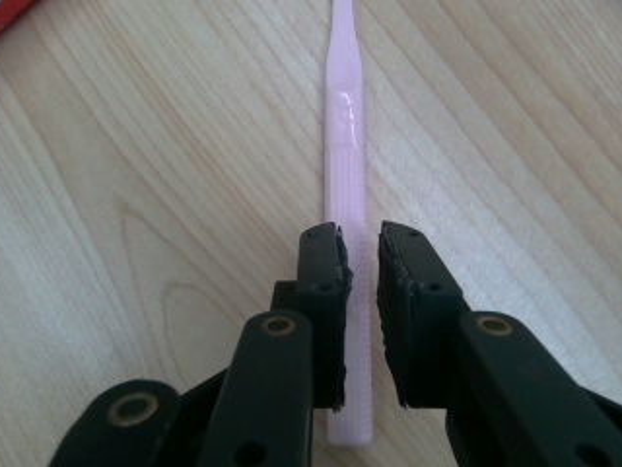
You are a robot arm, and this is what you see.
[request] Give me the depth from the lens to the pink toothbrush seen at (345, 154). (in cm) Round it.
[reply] Close to 13 cm.
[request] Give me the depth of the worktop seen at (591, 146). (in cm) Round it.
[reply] Close to 13 cm.
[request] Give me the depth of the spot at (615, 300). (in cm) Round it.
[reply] Close to 12 cm.
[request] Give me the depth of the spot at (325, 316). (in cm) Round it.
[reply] Close to 8 cm.
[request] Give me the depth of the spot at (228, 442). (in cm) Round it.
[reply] Close to 5 cm.
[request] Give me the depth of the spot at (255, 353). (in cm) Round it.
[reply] Close to 6 cm.
